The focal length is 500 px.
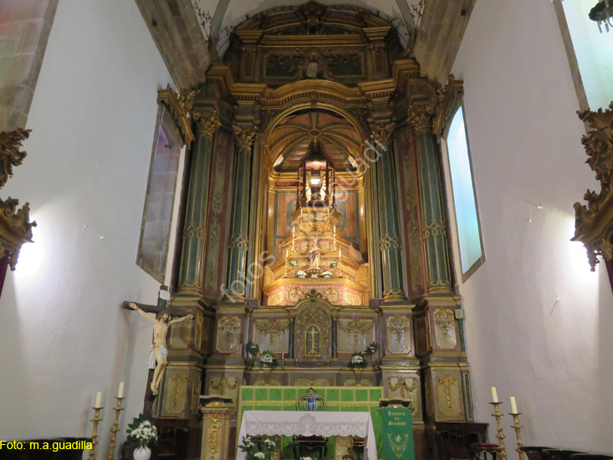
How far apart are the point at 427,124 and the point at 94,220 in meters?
7.51

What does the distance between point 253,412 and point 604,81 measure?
5.68m

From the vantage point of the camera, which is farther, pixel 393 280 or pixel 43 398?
pixel 393 280

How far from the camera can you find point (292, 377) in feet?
32.8

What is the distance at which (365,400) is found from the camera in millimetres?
8612

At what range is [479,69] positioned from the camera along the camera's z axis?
26.8 ft

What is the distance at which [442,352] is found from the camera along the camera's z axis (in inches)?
364

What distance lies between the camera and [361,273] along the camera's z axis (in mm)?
13582

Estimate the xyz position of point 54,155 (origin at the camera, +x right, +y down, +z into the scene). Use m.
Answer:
(-2.87, -0.84, 5.68)

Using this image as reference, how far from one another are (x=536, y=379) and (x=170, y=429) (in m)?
5.94

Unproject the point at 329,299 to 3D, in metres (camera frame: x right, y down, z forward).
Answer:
(0.58, 1.72, 12.26)

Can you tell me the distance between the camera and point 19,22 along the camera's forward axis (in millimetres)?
5519

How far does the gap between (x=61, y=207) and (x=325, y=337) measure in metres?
6.09

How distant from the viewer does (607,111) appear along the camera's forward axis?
13.2ft

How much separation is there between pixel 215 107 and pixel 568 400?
370 inches

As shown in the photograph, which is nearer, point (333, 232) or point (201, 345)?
point (201, 345)

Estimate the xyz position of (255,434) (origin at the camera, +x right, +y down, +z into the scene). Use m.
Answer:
(-0.68, 2.71, 6.61)

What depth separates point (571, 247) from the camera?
16.9 feet

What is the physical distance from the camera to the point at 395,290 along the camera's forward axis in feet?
34.9

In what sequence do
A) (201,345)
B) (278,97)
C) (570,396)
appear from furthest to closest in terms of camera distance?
(278,97)
(201,345)
(570,396)

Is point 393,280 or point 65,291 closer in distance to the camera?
point 65,291

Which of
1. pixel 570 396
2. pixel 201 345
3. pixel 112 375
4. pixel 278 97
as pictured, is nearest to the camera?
pixel 570 396

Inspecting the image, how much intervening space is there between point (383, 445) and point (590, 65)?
5.14 meters
